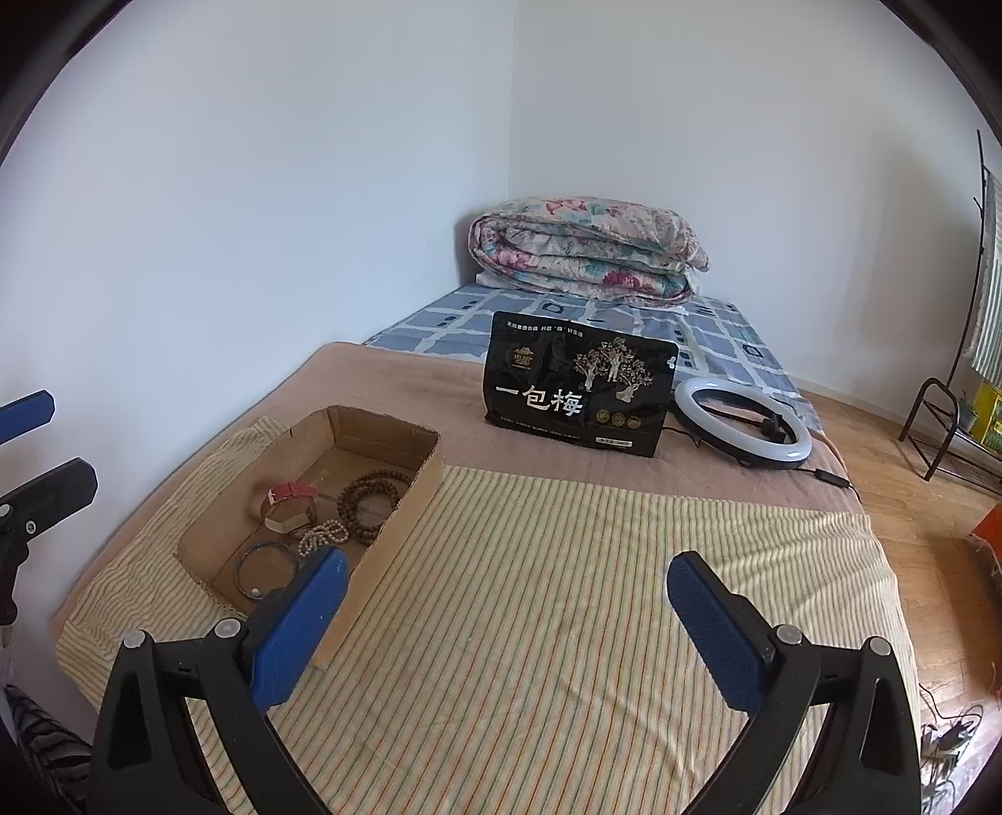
The estimated depth of the striped cloth at 564,596 from the camera is 31.1 cm.
In the real world, the longest dimension of the black snack bag at 577,392 is about 23.8 cm.
From where the picture was taken, the red-strapped watch at 289,502 is about 32.4 cm away.
The direct distance between the black snack bag at 577,392 and the red-strapped watch at 289,502 works out to 35.3 cm.
Looking at the shallow cardboard box at 406,504 and the folded floral quilt at 589,251, what sits nearer the lens is the shallow cardboard box.
